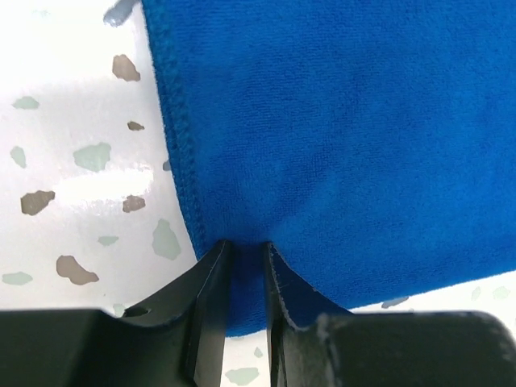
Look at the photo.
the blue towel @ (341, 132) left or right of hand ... Right
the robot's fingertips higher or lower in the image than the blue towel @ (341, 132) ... Lower
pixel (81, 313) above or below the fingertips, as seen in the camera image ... Below
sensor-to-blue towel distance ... 14.1 centimeters
